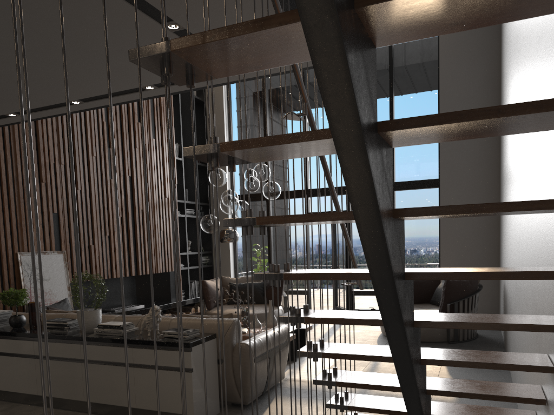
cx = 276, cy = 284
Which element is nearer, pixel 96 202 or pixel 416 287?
pixel 96 202

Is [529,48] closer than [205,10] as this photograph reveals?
No

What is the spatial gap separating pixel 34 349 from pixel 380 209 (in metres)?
4.06

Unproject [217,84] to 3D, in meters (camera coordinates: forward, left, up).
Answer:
(3.51, 0.44, 1.49)

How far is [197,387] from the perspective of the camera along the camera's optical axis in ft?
12.5

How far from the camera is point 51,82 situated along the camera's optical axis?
3360 mm

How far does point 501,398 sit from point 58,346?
364cm

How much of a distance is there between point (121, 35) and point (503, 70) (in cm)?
590

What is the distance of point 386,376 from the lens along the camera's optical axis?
2.74 metres

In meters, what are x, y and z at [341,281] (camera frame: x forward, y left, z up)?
(9.91, -1.34, 0.07)

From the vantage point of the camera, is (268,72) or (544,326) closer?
(544,326)

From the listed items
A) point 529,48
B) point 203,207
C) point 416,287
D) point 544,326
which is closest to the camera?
point 544,326

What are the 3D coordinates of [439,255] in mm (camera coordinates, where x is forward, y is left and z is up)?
(8653, -2971, 524)

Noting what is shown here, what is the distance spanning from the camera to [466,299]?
6543 millimetres

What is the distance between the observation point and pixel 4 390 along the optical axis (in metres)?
4.61

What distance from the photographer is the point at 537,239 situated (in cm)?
267

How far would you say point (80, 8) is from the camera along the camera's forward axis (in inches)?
92.4

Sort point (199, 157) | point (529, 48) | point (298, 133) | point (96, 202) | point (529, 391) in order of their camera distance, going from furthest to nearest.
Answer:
point (96, 202), point (529, 48), point (529, 391), point (199, 157), point (298, 133)

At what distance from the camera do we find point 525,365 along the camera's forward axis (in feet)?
6.78

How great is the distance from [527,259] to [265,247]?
7173mm

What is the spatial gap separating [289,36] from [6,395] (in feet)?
15.4

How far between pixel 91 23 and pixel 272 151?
66.7 inches

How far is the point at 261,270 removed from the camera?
10.2m
